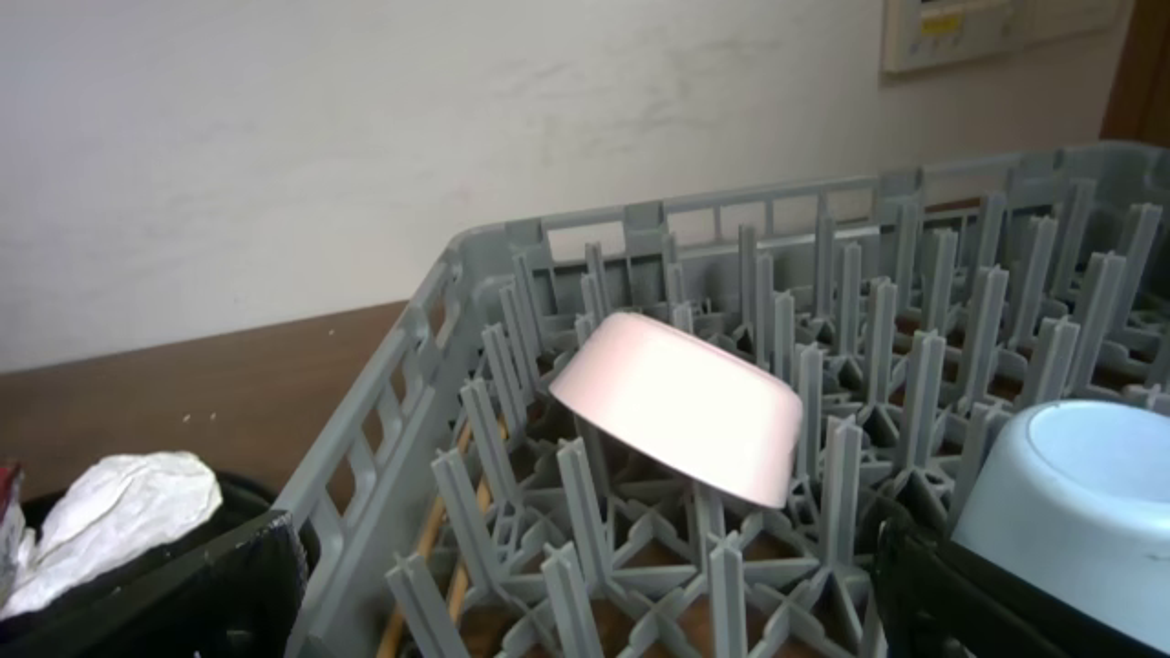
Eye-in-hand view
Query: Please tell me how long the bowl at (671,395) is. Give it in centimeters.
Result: 10.2 centimetres.
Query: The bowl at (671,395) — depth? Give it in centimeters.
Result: 24.0 centimetres.
